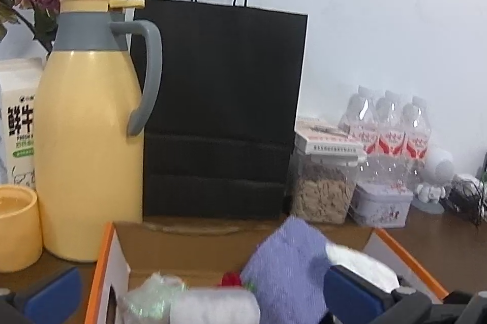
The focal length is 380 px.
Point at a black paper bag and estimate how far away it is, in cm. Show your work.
Pixel: (219, 131)
Edges: (207, 217), (221, 5)
Apparent size = sqrt((221 - 207)**2 + (217 - 5)**2) = 212 px
True size ~ 32.5 cm
Depth = focal length * true size / apparent size = 380 * 32.5 / 212 = 58.3 cm
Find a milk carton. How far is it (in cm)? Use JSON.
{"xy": [19, 75], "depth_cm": 46.6}
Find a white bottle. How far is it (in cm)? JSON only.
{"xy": [414, 115], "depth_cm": 66.1}
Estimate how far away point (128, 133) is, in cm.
41.4
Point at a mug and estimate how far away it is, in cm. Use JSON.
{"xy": [2, 238], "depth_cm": 38.6}
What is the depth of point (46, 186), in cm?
42.4
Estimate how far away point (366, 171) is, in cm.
66.7
